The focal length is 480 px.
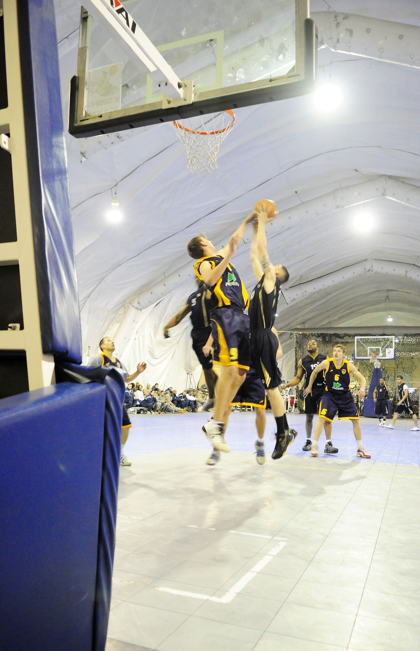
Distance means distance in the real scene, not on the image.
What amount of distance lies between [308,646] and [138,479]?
3708 mm

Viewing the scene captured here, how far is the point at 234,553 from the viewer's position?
3.18 metres

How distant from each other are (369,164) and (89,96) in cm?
1111

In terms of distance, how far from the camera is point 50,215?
85.0 inches

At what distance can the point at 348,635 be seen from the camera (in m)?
2.17

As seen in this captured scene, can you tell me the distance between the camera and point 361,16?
752 cm

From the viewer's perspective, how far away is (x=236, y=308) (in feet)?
16.3

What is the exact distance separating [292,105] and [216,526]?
32.0 ft

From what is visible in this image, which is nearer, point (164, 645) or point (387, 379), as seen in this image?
point (164, 645)

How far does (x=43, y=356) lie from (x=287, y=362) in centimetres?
3231

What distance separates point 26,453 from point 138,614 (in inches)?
54.1

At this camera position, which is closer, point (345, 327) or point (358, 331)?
point (345, 327)

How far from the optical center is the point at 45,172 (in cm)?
215

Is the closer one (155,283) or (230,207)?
(230,207)

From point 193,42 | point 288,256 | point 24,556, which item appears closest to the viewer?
point 24,556

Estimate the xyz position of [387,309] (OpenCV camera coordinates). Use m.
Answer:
(13.67, -1.24, 37.34)

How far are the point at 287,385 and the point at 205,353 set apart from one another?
245 cm

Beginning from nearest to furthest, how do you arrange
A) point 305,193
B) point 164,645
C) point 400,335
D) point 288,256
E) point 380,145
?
point 164,645, point 380,145, point 305,193, point 288,256, point 400,335

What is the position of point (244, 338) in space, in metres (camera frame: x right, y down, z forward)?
(0.35, 0.13, 4.88)

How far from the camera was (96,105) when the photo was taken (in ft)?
14.5

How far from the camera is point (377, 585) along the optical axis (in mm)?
2721

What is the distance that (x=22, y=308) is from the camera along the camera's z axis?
84.0 inches

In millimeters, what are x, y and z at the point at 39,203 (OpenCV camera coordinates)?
(-739, -529, 2104)
